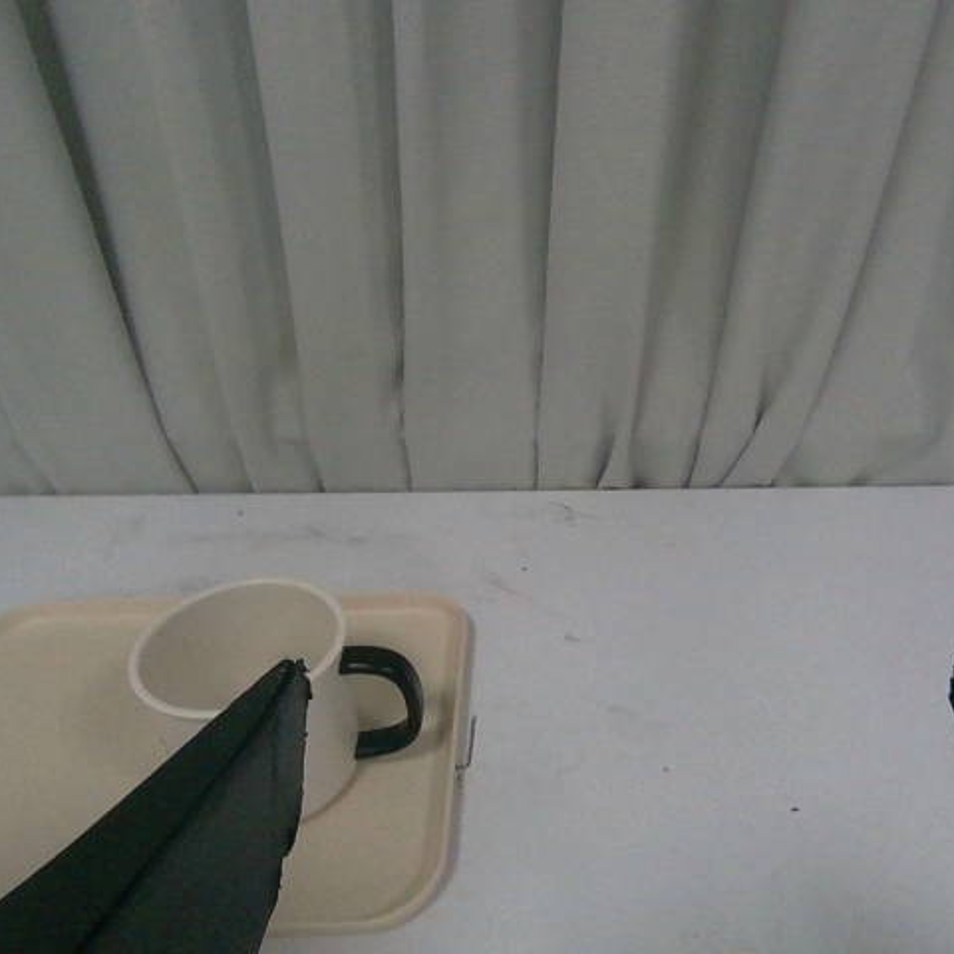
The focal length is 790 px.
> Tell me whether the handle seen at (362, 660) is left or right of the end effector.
left
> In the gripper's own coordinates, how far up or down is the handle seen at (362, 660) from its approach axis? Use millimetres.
179mm down
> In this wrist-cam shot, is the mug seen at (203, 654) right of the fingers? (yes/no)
no
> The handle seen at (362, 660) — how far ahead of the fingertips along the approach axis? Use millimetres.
196mm
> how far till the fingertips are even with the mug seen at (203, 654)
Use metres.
0.219m
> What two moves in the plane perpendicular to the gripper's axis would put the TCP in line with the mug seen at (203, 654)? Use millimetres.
172mm left, 197mm down
